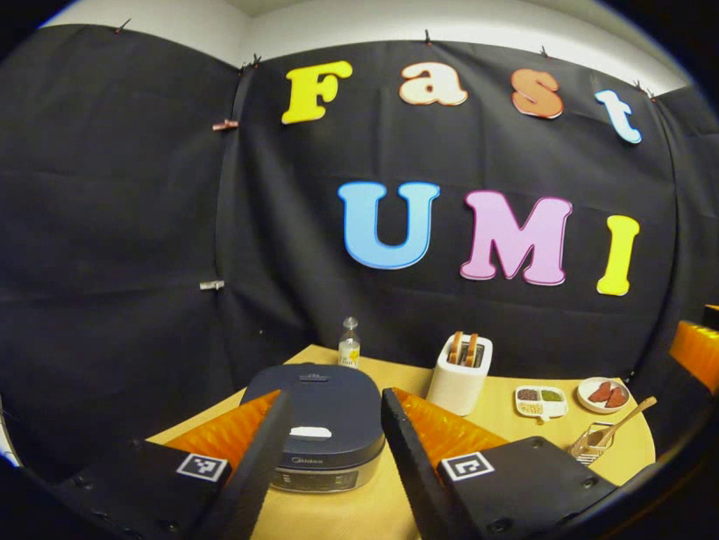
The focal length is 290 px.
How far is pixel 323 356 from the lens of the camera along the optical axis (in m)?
0.916

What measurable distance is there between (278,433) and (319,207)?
915 millimetres

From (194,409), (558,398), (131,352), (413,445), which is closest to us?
(413,445)

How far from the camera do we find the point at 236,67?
3.180 feet

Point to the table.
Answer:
[350,527]

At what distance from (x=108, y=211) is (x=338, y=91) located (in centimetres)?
93.1

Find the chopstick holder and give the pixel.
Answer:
(601, 428)

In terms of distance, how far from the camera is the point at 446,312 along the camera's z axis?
86.9 cm

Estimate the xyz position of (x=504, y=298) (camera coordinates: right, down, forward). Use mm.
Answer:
(455, 100, 802)

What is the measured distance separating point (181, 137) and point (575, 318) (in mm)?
1552

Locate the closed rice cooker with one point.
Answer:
[315, 421]

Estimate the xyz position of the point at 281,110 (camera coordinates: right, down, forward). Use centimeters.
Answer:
(-30.7, -74.0, 95.5)

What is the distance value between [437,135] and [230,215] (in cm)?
83.2

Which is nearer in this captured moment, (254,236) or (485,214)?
(485,214)

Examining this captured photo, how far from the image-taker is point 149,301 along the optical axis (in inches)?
28.86

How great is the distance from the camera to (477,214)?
794 millimetres

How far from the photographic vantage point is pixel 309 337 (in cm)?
103.0

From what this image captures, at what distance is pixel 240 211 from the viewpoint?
1.021 metres

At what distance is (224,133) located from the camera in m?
0.972

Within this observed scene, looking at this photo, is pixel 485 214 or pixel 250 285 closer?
pixel 485 214
